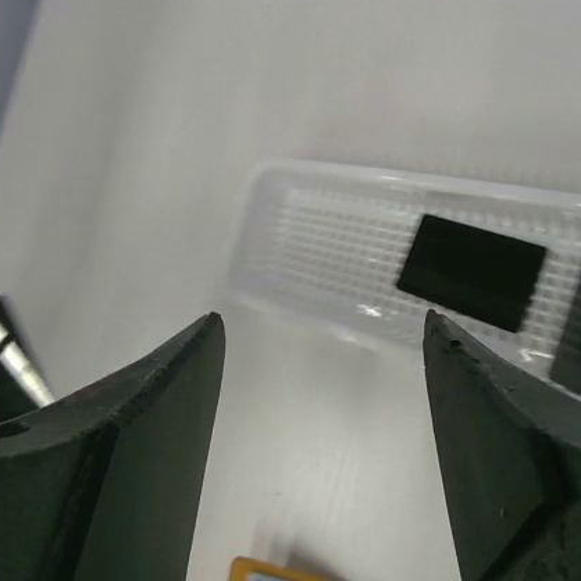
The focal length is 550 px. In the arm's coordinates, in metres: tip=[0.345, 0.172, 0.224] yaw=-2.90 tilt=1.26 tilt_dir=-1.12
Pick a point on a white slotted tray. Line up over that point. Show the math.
White slotted tray: at (324, 236)
Going straight down, the gripper lands at: (515, 383)
Offset right in the picture ≈ -0.125 m
Offset up in the picture ≈ 0.110 m
Picture right, in the arm's axes = (cos(yaw), sin(yaw)) = (cos(-2.90), sin(-2.90)) = (-0.971, -0.239)
Picture up, in the arm's axes = (-sin(yaw), cos(yaw)) = (0.239, -0.971)
Move = offset right * picture right + offset up * picture up = -0.125 * (-0.971, -0.239) + 0.110 * (0.239, -0.971) = (0.148, -0.077) m
Goal = tip + move = (0.345, 0.172) + (0.148, -0.077) = (0.493, 0.095) m
Distance to move = sqrt(0.148^2 + (-0.077)^2) = 0.167 m
Lined up to begin with (within 0.02 m)? 0.167 >= 0.02, so no
